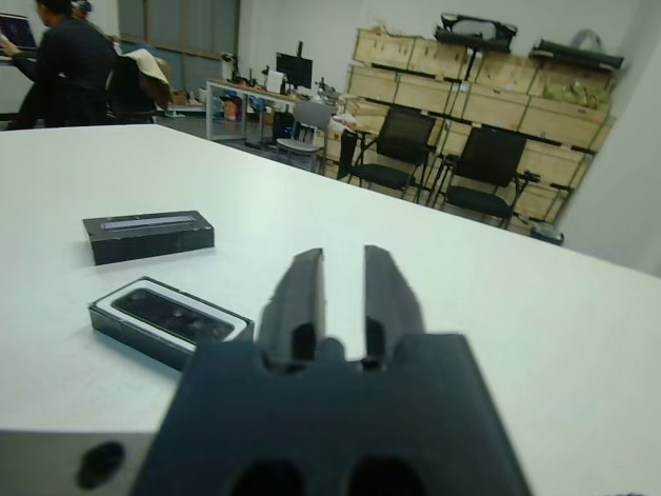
the surface at <464, 147> further than 1.8 meters from cam
1: Yes
2: No
Answer: 1
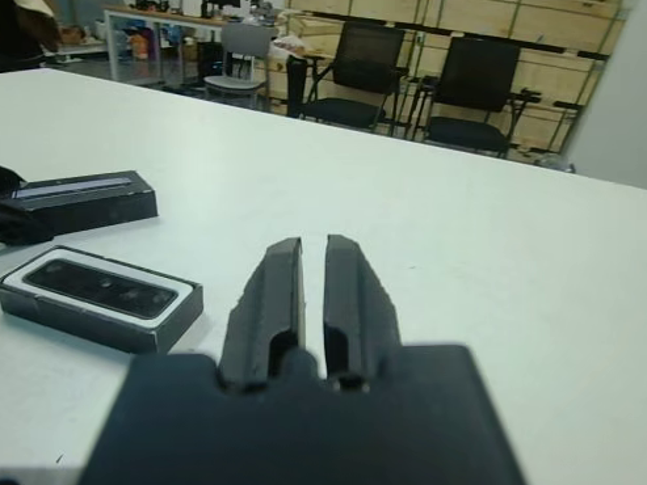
the surface at <600, 91> further than 1.7 meters from cam
1: No
2: Yes
Answer: 2
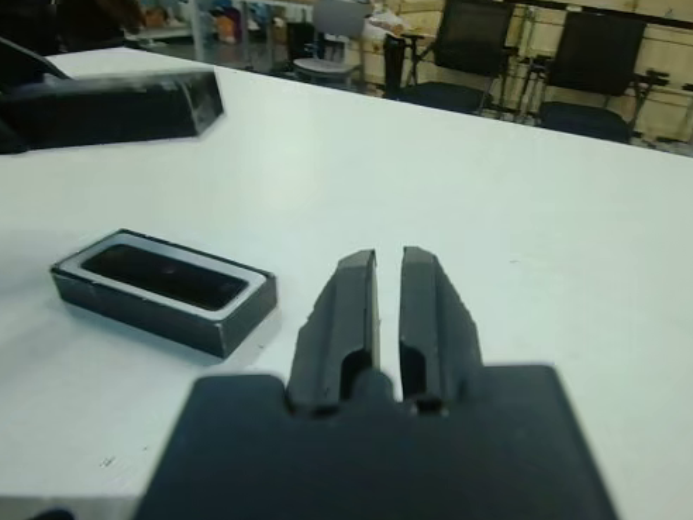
the surface at <179, 148> further than 0.8 meters from cam
1: No
2: Yes
Answer: 1
